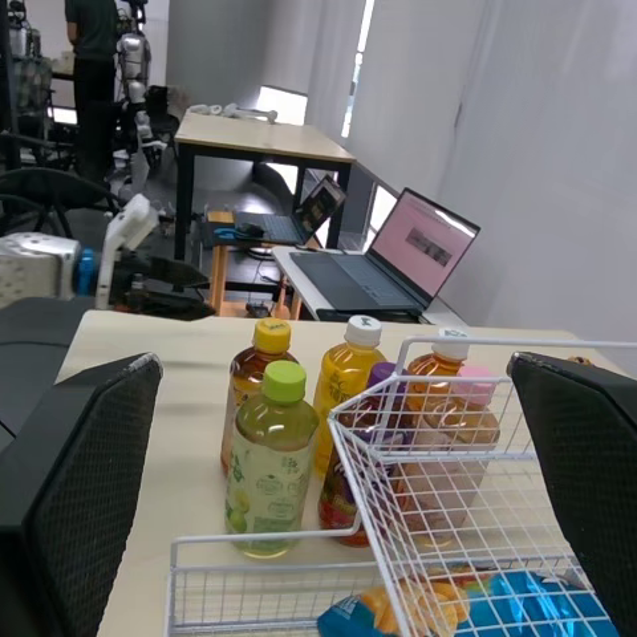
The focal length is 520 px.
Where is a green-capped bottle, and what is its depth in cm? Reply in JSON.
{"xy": [267, 457], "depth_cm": 37.0}
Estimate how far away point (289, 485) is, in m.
0.379
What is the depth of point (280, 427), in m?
0.368
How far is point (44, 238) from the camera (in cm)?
49.4
